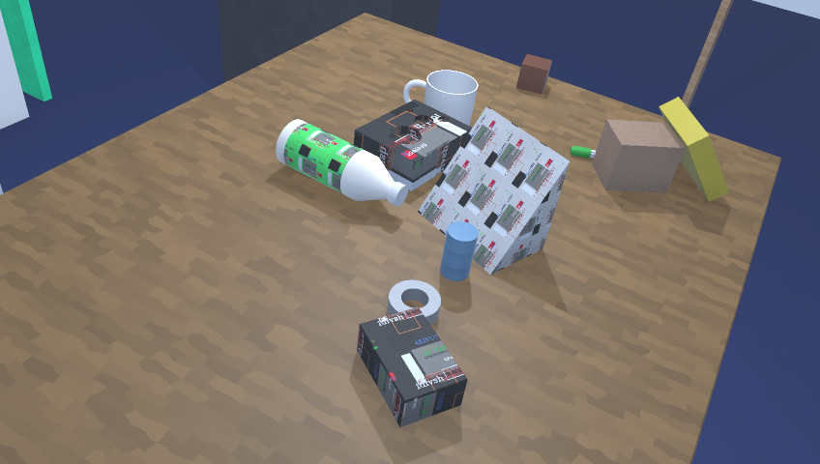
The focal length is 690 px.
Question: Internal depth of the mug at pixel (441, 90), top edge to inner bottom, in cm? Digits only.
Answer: 7.2

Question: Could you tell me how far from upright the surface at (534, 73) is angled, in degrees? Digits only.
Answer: 0

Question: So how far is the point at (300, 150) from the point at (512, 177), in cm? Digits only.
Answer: 29.0

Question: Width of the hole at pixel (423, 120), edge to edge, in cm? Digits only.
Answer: 3.0

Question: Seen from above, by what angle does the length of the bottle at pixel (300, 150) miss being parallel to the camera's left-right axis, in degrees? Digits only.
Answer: 34

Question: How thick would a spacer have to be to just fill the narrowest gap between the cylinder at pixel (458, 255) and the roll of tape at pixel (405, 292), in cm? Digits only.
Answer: 4.1

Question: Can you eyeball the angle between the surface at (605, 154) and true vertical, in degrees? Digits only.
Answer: 0

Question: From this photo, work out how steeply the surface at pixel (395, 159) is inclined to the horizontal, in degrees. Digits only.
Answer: 90

